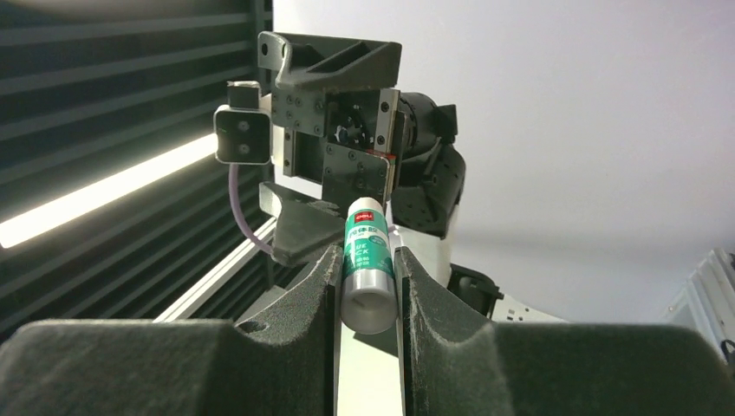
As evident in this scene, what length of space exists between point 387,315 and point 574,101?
0.627m

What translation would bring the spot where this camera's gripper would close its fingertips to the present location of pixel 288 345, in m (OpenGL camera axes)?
(-0.013, 0.004, 0.085)

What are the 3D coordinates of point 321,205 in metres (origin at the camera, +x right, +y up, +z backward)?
(-0.035, 0.005, -0.249)

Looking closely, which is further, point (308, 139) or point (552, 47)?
point (552, 47)

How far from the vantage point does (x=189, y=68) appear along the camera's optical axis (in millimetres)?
2052

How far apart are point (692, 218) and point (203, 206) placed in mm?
2577

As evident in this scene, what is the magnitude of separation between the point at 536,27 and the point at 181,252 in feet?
8.545

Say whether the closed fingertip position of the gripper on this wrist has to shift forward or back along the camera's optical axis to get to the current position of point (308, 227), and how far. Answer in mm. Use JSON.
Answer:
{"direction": "forward", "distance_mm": 56}

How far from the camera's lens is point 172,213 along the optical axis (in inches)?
94.21

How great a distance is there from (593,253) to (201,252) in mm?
2619

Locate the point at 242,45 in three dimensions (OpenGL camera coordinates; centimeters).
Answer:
(-82.7, 104.7, -233.6)

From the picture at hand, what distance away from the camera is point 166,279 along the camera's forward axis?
99.82 inches

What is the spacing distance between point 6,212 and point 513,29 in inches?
77.62

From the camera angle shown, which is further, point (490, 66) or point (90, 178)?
point (90, 178)

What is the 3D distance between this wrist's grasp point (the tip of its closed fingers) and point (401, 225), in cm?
23.7

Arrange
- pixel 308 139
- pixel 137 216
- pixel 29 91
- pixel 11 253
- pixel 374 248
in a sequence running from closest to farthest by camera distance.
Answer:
pixel 374 248 → pixel 308 139 → pixel 29 91 → pixel 11 253 → pixel 137 216

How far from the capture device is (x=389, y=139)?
234mm

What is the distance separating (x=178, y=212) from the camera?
7.939 feet

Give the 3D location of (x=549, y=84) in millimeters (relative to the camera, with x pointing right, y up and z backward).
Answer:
(289, 213, -620)

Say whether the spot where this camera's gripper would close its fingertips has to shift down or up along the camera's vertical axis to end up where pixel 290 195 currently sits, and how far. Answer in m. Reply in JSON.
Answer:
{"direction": "up", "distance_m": 0.039}

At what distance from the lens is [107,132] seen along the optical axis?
1778 millimetres

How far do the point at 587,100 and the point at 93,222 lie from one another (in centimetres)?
223.6

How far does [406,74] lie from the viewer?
0.707m

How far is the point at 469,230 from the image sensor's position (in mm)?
829

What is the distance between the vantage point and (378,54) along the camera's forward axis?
189 millimetres

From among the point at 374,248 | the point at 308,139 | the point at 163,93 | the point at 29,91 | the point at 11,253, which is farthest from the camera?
the point at 163,93

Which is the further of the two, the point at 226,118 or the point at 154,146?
the point at 154,146
